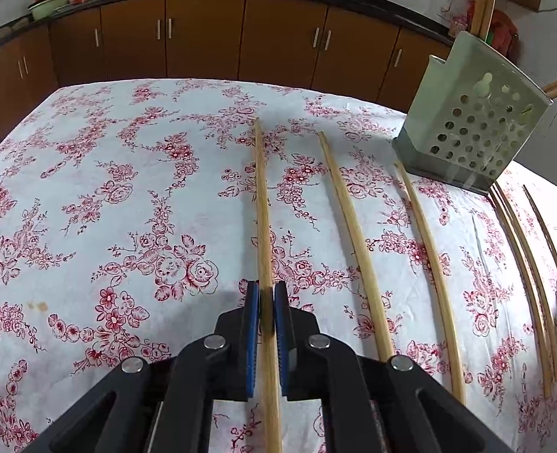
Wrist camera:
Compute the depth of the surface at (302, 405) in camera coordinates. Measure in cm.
10 centimetres
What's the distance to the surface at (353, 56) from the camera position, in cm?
110 centimetres
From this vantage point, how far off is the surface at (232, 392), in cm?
6 centimetres
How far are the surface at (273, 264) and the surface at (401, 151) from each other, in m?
0.18 metres
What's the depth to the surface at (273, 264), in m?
0.14 metres
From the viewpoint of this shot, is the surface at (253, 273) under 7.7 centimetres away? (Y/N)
N
